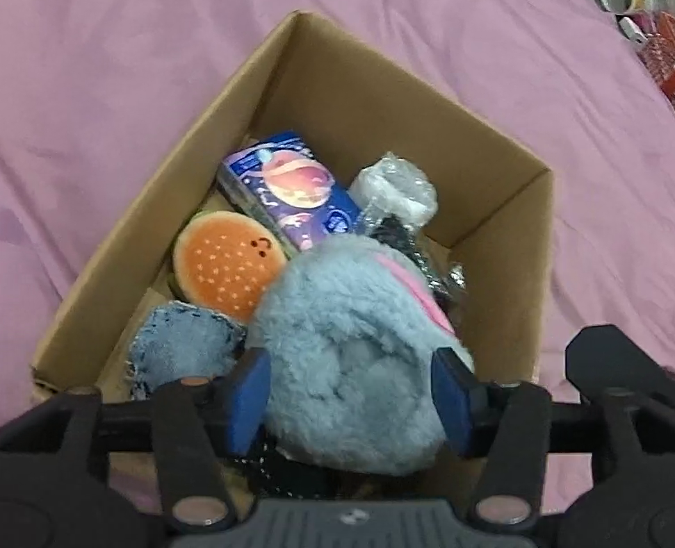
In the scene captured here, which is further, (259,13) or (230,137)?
(259,13)

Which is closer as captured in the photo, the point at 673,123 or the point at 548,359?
the point at 548,359

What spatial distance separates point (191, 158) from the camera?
7.36 inches

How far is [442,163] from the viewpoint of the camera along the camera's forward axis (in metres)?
0.264

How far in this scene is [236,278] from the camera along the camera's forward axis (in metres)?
0.225

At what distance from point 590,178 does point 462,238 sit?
18.8cm

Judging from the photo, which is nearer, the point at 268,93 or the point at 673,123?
the point at 268,93

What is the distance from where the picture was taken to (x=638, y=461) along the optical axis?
65mm

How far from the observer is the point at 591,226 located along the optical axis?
1.235 feet

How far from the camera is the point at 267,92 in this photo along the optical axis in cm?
26.1

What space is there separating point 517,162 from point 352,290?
126 mm

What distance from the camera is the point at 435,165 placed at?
266 mm

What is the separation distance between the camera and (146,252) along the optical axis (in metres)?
0.191

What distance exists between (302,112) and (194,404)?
206 millimetres

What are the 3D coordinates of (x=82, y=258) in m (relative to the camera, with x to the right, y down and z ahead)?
(-0.125, -0.006, 0.232)

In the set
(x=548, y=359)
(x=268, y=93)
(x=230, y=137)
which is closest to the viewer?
(x=230, y=137)

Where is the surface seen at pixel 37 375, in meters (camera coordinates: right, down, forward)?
(-0.082, 0.029, 0.123)

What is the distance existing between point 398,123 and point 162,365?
6.41 inches

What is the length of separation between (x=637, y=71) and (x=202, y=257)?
56.6cm

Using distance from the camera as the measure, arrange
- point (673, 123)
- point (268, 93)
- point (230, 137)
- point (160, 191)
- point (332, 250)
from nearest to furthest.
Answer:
point (160, 191) < point (332, 250) < point (230, 137) < point (268, 93) < point (673, 123)

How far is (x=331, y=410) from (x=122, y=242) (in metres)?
0.092

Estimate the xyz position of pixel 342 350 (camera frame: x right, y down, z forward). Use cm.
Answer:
(0.2, 2.8, 18.5)

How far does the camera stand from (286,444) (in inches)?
7.32
